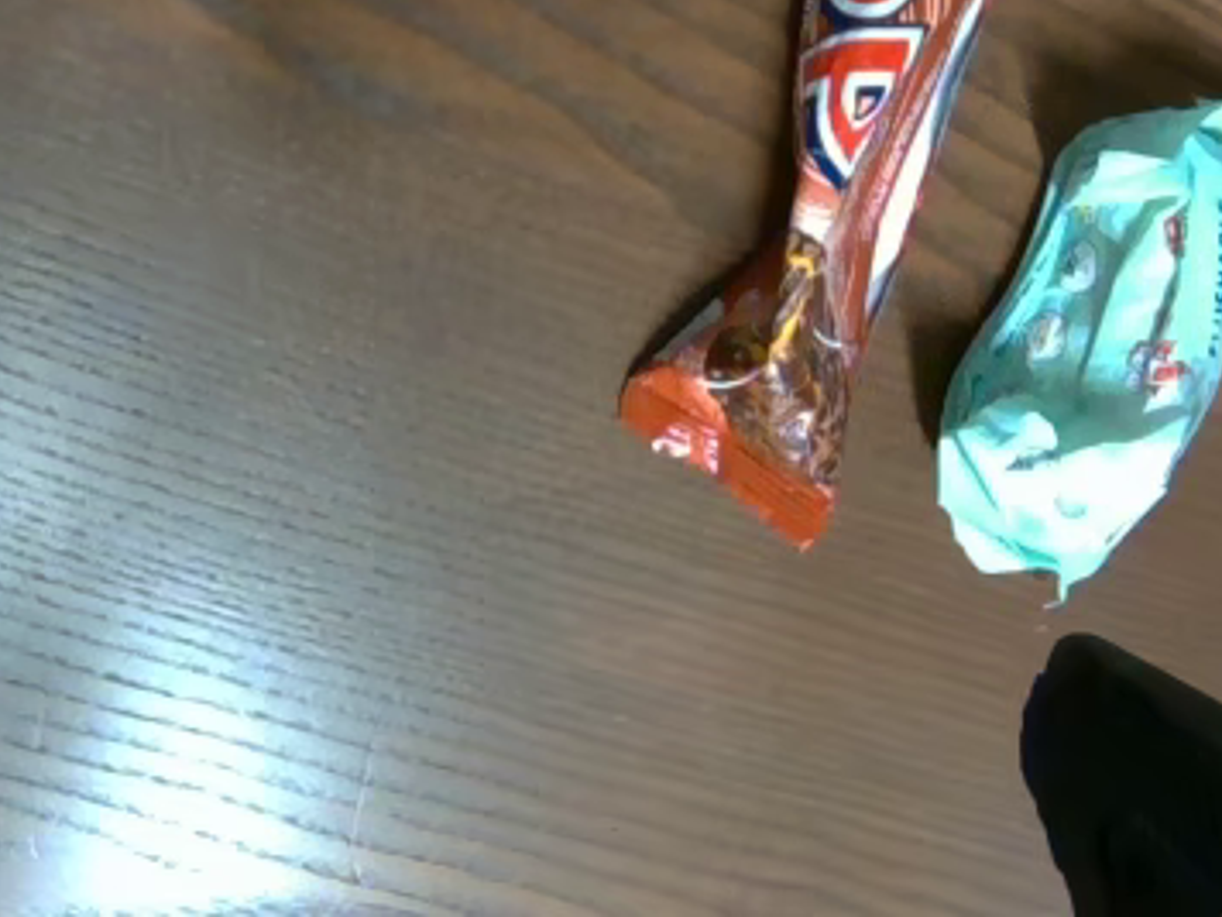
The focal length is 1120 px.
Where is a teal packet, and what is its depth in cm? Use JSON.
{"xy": [1082, 389], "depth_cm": 24.3}
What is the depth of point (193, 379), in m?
0.240
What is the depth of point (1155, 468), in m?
0.241
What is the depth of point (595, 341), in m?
0.254
